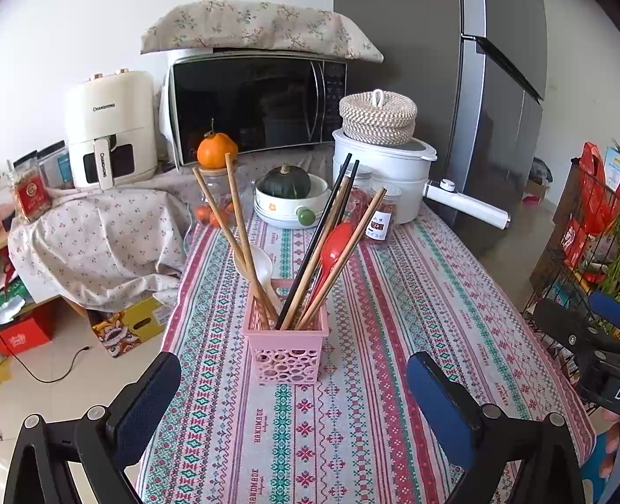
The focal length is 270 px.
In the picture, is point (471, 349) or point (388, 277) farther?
point (388, 277)

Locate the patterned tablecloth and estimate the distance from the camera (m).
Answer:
(347, 441), 0.227 m

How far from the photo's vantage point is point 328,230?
10.27 inches

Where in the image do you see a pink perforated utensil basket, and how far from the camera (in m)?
[287,345], 0.234 m

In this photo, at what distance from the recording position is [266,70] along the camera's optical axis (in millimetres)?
530

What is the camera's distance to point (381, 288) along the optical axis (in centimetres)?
43.4

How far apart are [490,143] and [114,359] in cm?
125.9

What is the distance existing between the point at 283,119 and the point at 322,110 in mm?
115

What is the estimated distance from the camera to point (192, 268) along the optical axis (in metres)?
0.442

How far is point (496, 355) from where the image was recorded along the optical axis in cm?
31.4

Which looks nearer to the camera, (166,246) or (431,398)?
(431,398)

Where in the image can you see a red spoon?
(332, 253)

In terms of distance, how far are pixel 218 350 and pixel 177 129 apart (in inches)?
18.54

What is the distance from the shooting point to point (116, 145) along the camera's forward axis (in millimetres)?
468

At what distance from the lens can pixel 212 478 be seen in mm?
181

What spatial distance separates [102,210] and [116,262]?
13.2 centimetres

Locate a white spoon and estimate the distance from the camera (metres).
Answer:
(258, 263), 0.269 metres

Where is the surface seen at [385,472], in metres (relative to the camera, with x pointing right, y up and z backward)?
(0.080, -0.217, -0.196)

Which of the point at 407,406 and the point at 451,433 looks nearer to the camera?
the point at 451,433

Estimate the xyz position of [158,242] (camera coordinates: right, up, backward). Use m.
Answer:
(-0.376, 0.030, -0.602)

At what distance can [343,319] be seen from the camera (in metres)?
0.375
